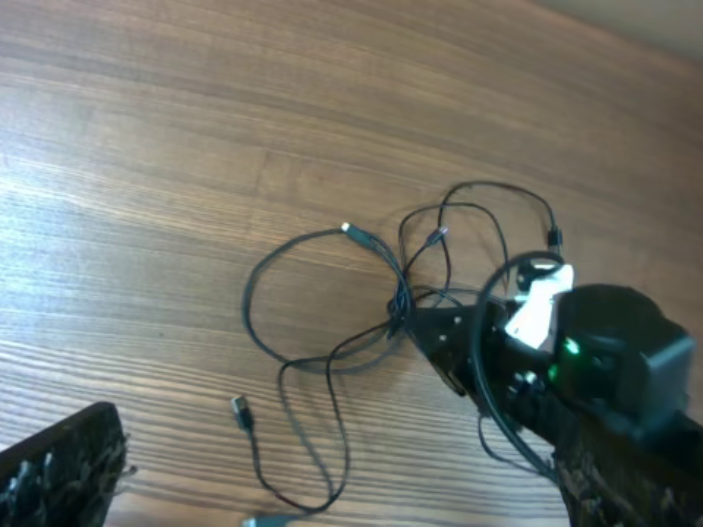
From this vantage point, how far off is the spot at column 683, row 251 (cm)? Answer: 60.8 centimetres
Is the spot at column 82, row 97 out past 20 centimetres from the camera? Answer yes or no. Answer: yes
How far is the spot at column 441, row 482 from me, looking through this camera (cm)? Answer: 47.8 centimetres
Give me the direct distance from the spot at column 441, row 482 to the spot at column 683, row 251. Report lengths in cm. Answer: 43.0 centimetres
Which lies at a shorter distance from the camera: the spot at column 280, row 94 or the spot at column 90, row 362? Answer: the spot at column 90, row 362
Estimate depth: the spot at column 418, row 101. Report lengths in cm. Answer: 53.4 centimetres
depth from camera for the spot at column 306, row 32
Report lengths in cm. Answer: 50.8 centimetres
